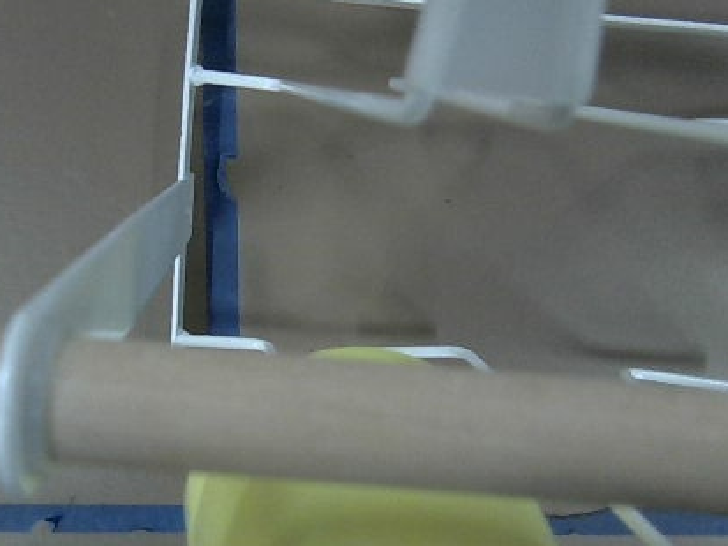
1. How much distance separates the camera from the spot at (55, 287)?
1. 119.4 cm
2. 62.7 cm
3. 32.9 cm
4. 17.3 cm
4. 17.3 cm
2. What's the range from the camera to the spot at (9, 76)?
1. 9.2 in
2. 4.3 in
1. 9.2 in
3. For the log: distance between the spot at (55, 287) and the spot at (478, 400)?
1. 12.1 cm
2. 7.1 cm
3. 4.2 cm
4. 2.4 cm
1. 12.1 cm
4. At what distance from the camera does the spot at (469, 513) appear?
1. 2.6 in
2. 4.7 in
2. 4.7 in
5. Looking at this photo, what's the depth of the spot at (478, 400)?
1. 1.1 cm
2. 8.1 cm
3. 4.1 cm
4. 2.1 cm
2. 8.1 cm
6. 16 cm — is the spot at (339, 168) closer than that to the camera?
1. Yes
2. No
2. No
